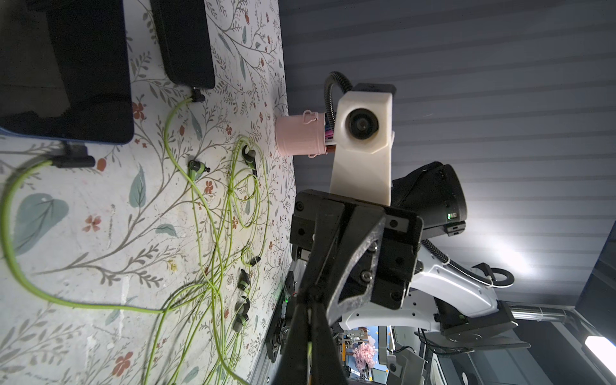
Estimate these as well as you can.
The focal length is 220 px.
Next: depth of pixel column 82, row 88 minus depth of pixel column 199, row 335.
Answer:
-11.1cm
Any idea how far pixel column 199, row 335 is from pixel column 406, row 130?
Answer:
65.5cm
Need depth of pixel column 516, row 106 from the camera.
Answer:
57.2cm
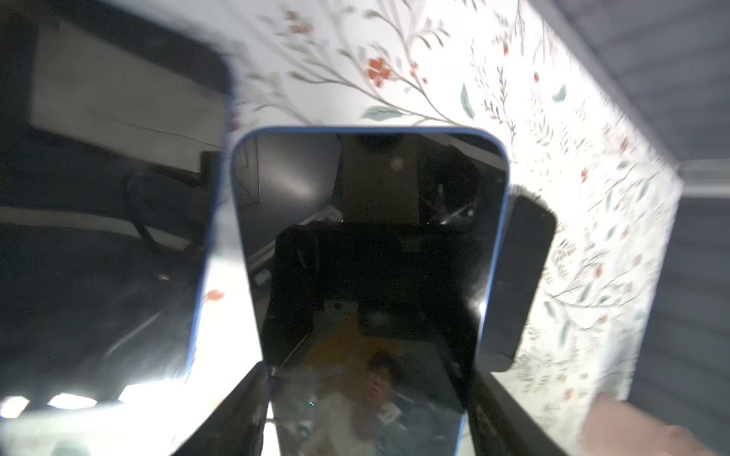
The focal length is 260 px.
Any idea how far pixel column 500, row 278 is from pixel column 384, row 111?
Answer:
16.1cm
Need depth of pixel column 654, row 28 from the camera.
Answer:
24.4cm
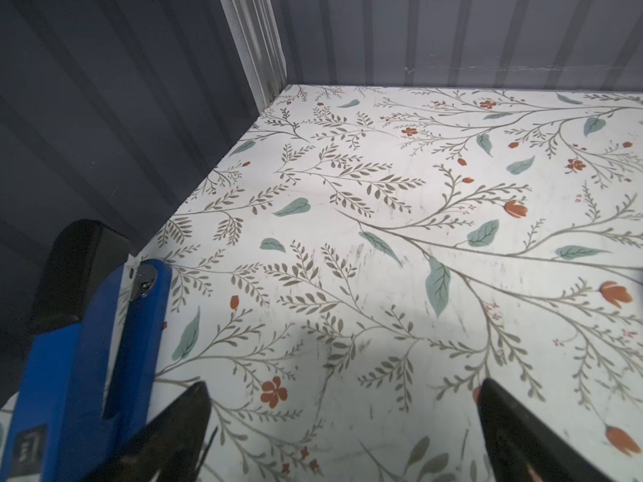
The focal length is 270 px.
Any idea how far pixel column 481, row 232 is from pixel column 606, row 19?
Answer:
27.5cm
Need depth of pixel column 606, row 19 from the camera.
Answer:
25.1cm
